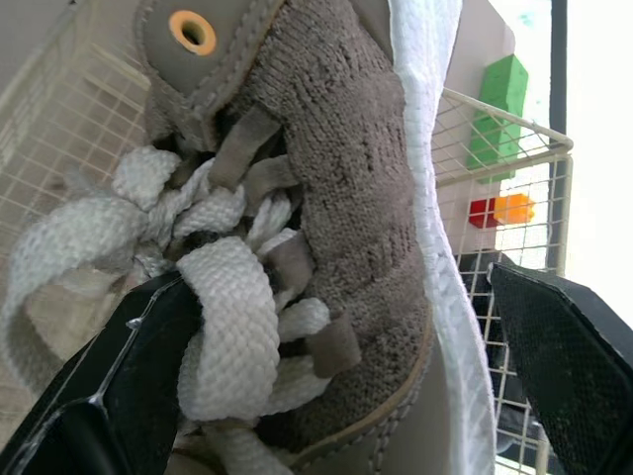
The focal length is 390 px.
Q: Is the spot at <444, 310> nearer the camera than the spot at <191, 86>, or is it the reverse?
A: the spot at <191, 86>
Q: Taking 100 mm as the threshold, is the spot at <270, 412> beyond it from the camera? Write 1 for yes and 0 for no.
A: 0
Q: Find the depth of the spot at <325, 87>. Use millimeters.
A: about 78 mm
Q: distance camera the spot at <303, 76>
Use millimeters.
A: about 77 mm
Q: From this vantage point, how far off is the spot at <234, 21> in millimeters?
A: about 74 mm
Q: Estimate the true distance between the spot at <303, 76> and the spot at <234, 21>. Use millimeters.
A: about 16 mm
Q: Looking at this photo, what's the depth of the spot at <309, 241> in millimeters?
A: about 83 mm
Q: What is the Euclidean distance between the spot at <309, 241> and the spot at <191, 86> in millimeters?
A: about 39 mm
